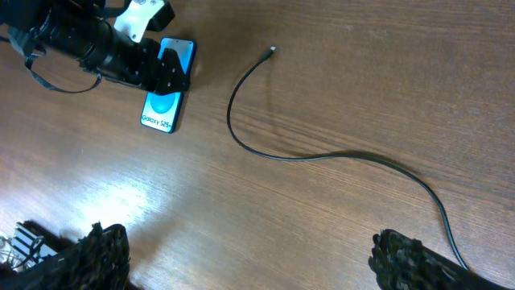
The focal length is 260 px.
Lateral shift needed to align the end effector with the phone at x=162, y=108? 16.0 centimetres left
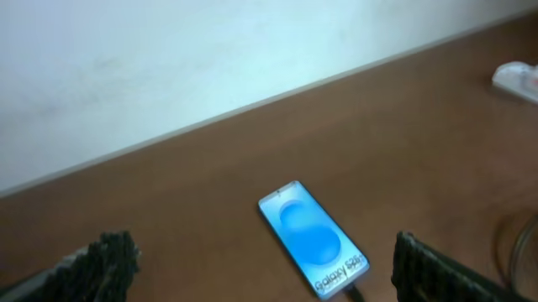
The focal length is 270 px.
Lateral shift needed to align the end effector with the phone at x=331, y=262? 7.5 centimetres right
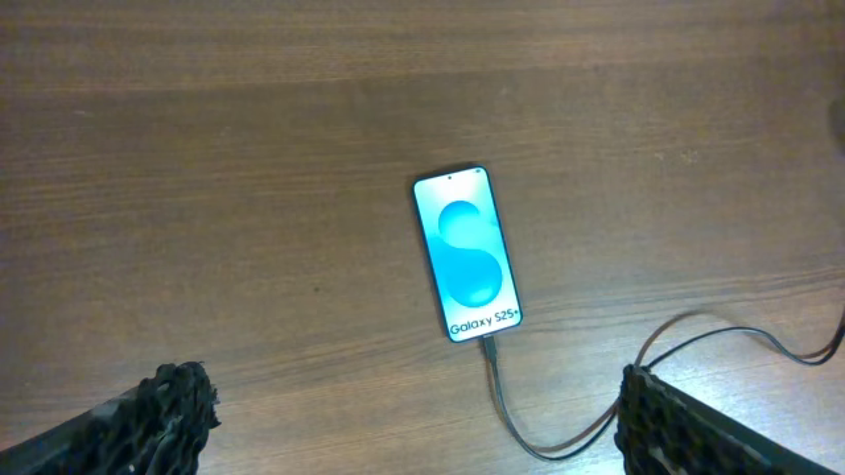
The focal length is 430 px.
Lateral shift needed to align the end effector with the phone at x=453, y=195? 2.8 centimetres right
